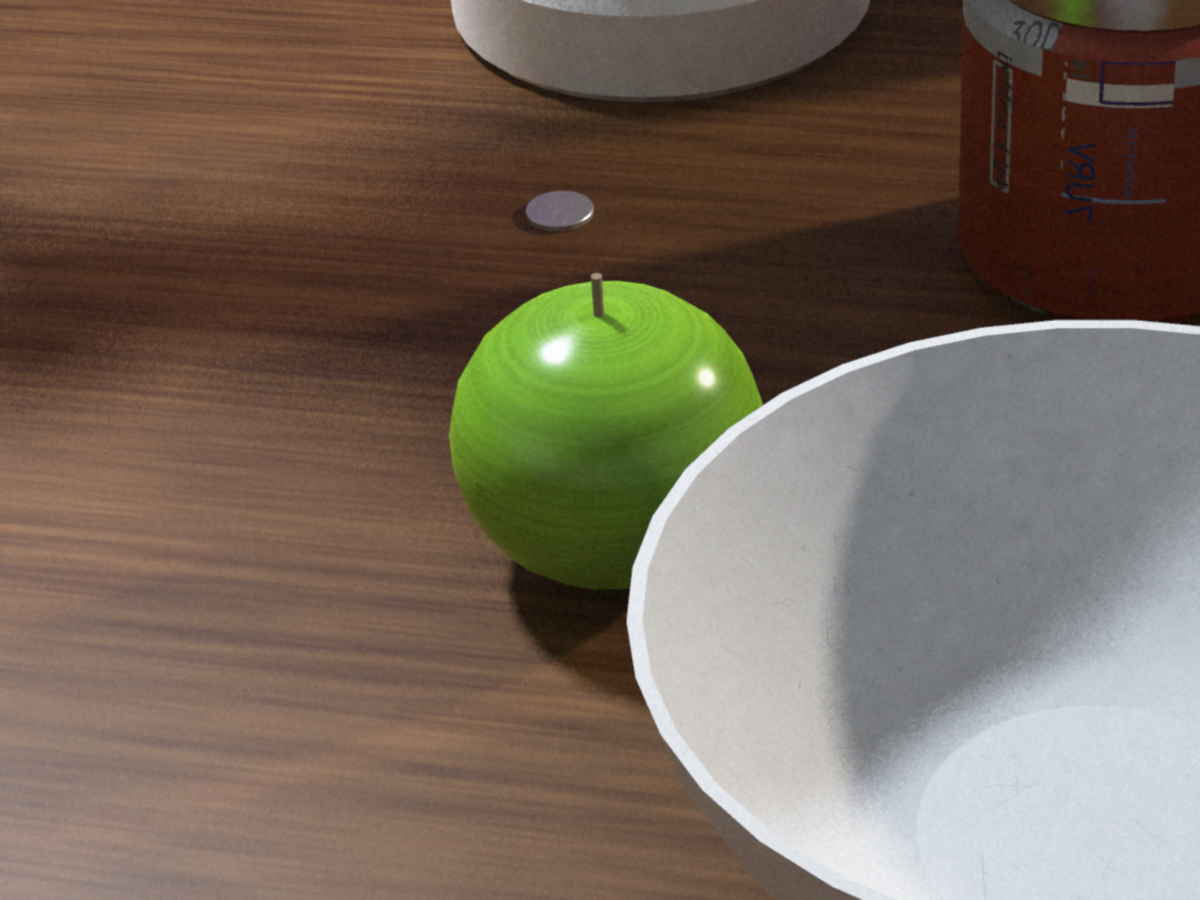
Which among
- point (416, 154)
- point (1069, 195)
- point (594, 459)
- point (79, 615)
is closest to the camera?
point (594, 459)

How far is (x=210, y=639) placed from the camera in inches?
25.58

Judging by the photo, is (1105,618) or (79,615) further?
(79,615)

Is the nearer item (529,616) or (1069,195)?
(529,616)

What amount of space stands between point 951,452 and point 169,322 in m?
0.243

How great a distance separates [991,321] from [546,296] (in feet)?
0.489

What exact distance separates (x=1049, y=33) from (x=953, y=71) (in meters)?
0.161

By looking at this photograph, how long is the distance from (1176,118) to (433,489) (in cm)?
20.5

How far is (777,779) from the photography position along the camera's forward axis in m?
0.572

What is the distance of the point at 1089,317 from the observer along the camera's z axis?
724mm

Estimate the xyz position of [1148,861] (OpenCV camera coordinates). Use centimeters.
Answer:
(11.2, 8.4, 56.9)

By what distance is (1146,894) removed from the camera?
22.12 inches

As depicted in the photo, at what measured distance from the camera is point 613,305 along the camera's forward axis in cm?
63.1

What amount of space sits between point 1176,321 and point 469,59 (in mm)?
253

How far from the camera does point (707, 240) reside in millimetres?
777

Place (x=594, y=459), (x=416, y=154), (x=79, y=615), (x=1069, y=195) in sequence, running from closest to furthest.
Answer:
1. (x=594, y=459)
2. (x=79, y=615)
3. (x=1069, y=195)
4. (x=416, y=154)

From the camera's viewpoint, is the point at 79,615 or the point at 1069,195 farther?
the point at 1069,195

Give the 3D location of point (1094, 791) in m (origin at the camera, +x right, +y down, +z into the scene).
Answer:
(0.104, 0.072, 0.587)

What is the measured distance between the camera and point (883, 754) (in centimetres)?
59.5

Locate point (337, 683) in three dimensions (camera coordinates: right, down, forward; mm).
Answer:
(-60, 53, 635)

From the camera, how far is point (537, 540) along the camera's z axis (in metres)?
0.625

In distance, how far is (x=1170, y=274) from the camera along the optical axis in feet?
2.345
